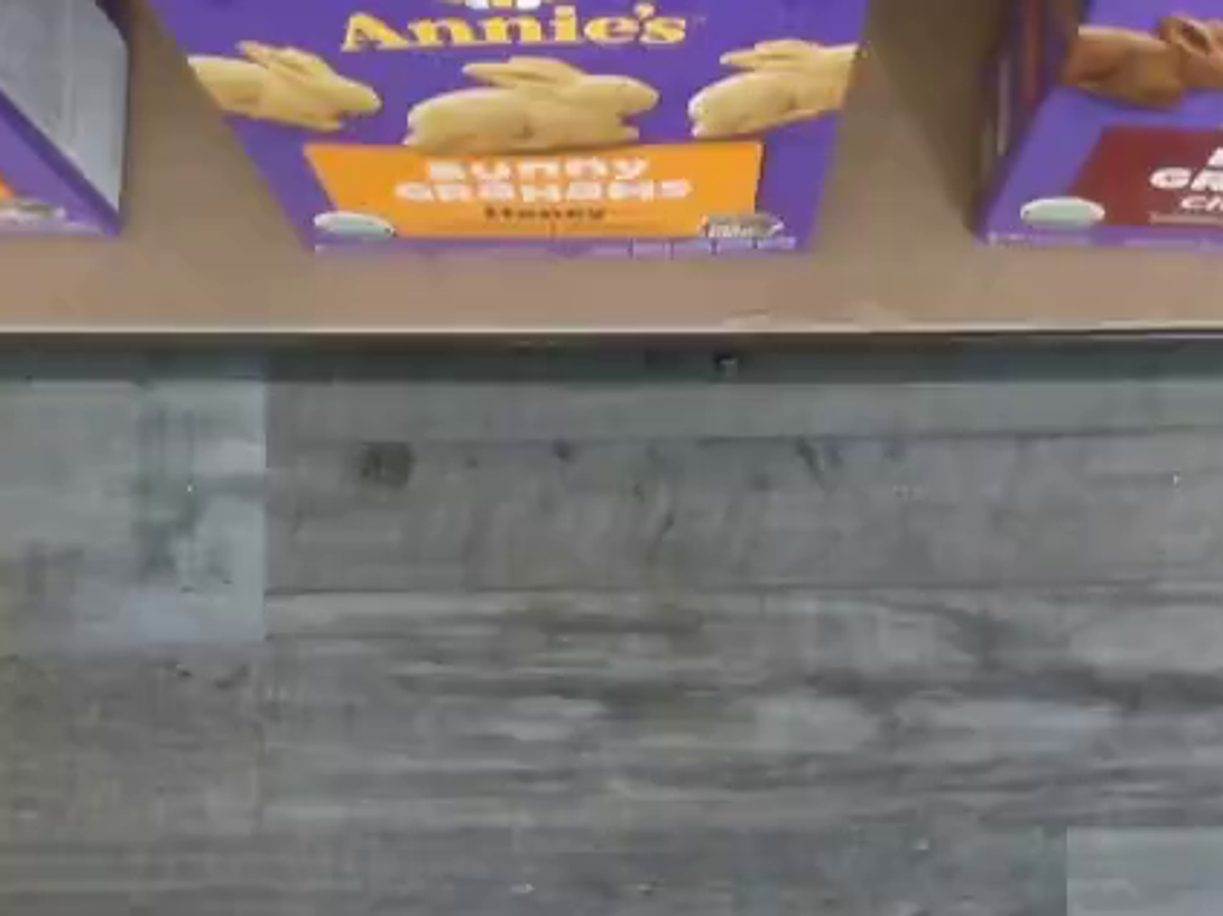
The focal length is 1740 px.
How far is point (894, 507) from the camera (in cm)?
54.3
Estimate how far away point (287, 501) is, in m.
0.549
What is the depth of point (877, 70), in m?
0.483
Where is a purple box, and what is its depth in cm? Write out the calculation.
Position in the image: (660, 125)
Opposite edges: (235, 125), (834, 125)
Size in pixels = 834 - 235 = 599 px
Actual size: about 13.3 cm
Depth = focal length * actual size / size in pixels = 1740 * 13.3 / 599 = 38.6 cm
